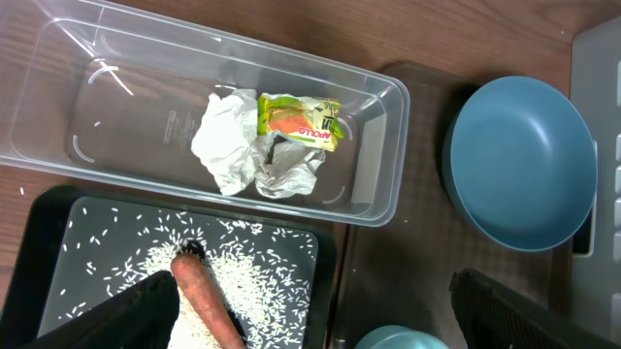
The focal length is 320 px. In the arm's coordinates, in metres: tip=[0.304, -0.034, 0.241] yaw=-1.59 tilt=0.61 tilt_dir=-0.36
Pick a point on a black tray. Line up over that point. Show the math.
Black tray: at (29, 294)
Where the gripper would land: (258, 231)
Offset right in the image: about -0.201 m
Offset up in the image: about -0.056 m
Image right, in the arm's axes = (cos(yaw), sin(yaw)) = (cos(-1.59), sin(-1.59)) = (-0.019, -1.000)
Image up, in the arm's axes = (-sin(yaw), cos(yaw)) = (1.000, -0.019)
Move = offset right * image right + offset up * image up = -0.201 * (-0.019, -1.000) + (-0.056) * (1.000, -0.019) = (-0.052, 0.202) m
Target = tip + move = (0.304, -0.034) + (-0.052, 0.202) = (0.252, 0.168) m
Distance to move = sqrt((-0.052)^2 + 0.202^2) = 0.209 m
Lined up already (within 0.02 m)? 0.209 >= 0.02, so no
